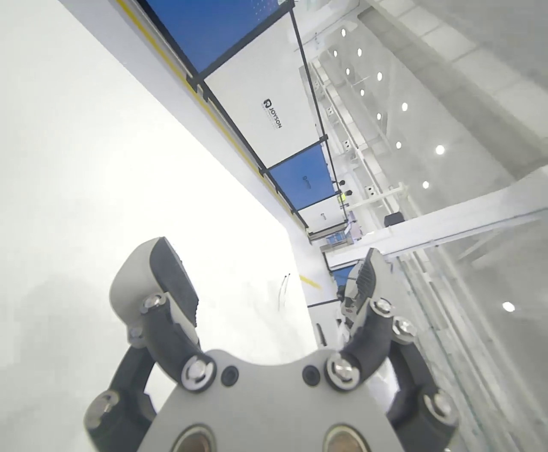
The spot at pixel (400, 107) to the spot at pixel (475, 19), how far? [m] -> My estimate is 1.38 metres.
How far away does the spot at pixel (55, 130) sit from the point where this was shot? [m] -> It's 0.19 metres away.
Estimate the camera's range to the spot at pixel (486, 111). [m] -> The spot at pixel (486, 111) sits about 2.56 metres away.
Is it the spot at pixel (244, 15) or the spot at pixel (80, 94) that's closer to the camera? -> Should be the spot at pixel (80, 94).
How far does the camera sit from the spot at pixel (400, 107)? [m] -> I'd say 3.86 metres.
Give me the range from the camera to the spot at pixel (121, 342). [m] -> About 0.19 metres.
